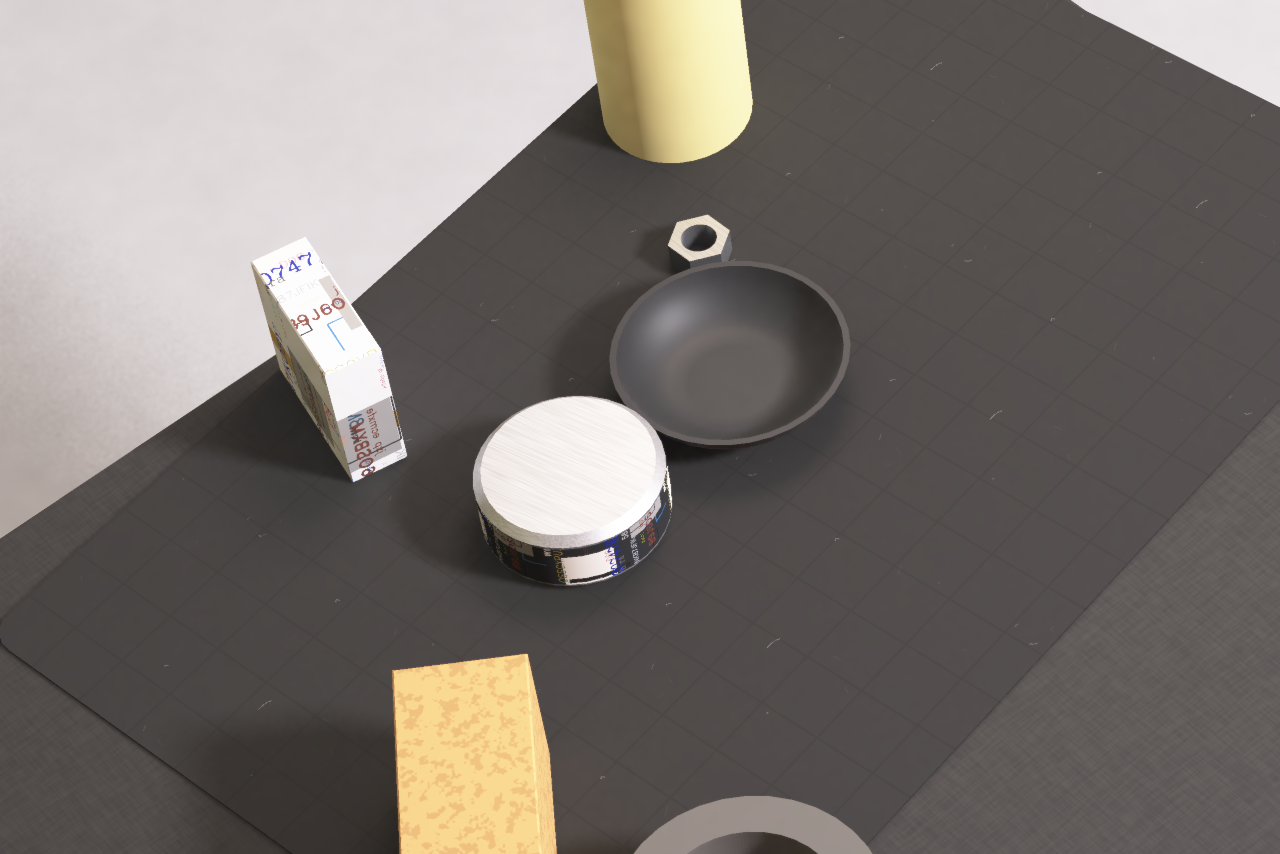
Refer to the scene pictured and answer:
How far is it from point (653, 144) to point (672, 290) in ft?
0.334

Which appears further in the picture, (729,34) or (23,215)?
(23,215)

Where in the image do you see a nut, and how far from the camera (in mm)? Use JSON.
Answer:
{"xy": [696, 236], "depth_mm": 1783}

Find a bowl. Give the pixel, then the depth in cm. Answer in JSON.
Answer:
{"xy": [730, 354], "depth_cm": 173.7}

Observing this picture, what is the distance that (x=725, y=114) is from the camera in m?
1.811

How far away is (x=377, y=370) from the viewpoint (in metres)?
1.675

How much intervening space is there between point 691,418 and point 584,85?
1.185 m

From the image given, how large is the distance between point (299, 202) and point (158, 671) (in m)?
1.196

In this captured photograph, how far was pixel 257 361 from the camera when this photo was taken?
2.732m

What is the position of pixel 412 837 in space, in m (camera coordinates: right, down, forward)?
(-0.090, 0.162, 1.506)

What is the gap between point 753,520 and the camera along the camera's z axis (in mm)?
1681

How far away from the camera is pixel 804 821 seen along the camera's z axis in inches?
59.87

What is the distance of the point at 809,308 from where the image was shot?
1.733 metres

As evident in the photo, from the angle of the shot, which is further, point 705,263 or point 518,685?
point 705,263

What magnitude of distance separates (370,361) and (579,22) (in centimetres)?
127.9

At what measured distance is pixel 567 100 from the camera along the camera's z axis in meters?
2.864

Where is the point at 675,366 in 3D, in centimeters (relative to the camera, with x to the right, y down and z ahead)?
(1.6, -2.7, 173.6)

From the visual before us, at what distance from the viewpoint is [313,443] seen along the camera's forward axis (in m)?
1.736

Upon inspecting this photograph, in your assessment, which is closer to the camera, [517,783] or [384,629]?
[517,783]
